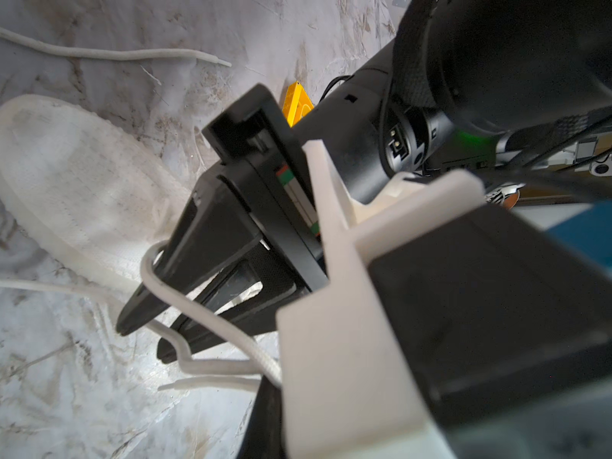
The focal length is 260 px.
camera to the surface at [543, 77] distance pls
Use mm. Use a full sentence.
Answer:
The distance from the camera to the surface at [543, 77] is 79 mm.
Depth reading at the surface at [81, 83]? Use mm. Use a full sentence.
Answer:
The picture puts the surface at [81, 83] at a depth of 169 mm.
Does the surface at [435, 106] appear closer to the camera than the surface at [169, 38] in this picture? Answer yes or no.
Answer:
Yes
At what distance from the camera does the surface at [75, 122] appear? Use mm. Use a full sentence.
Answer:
From where the picture was taken, the surface at [75, 122] is about 142 mm away.
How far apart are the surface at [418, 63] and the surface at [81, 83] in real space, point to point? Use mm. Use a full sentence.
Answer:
Measured in 3D, the distance from the surface at [418, 63] to the surface at [81, 83] is 212 mm.
